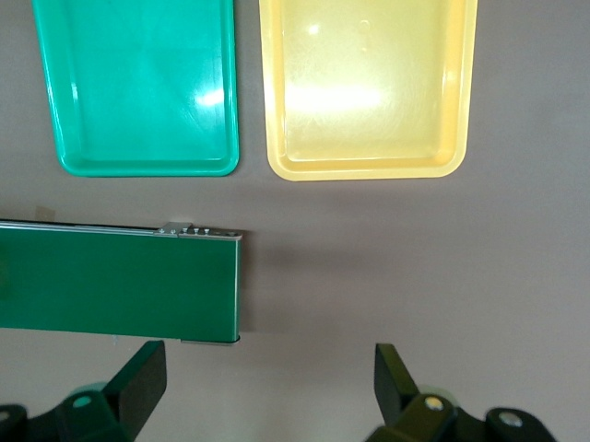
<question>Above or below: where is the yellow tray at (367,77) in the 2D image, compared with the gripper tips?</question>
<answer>above</answer>
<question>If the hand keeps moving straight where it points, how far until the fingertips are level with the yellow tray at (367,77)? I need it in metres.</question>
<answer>0.340 m</answer>
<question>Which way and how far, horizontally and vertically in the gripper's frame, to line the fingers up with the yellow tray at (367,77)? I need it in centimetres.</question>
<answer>right 10.8 cm / up 21.6 cm</answer>
